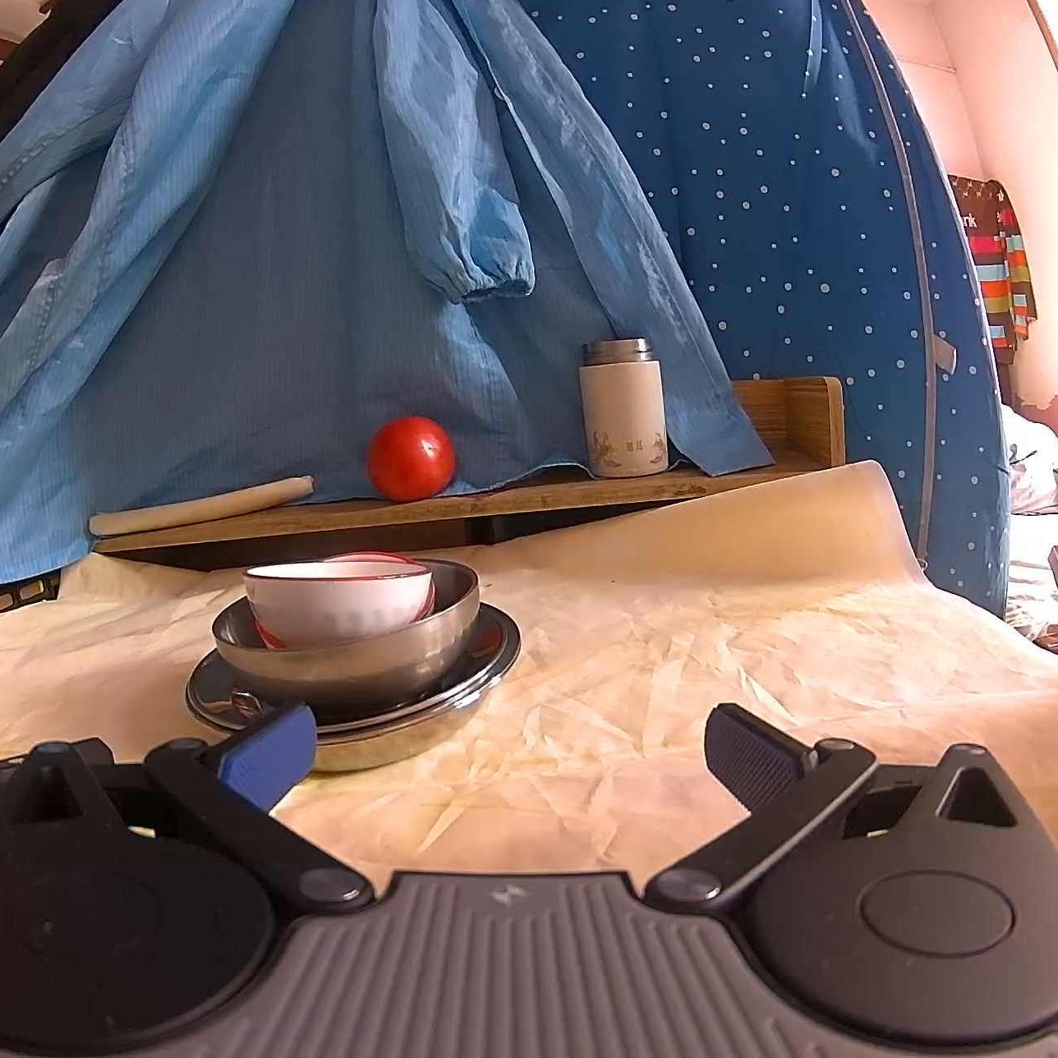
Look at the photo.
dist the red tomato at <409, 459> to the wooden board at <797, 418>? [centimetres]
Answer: Approx. 33.1 cm
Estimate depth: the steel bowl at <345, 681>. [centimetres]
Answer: Approx. 22.7 cm
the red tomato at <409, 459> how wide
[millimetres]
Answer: Approx. 70 mm
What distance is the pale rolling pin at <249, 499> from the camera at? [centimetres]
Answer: Approx. 51.7 cm
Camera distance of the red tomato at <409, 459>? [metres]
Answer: Approx. 0.463 m
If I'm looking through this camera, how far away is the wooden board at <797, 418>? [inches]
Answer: Approx. 18.9 in
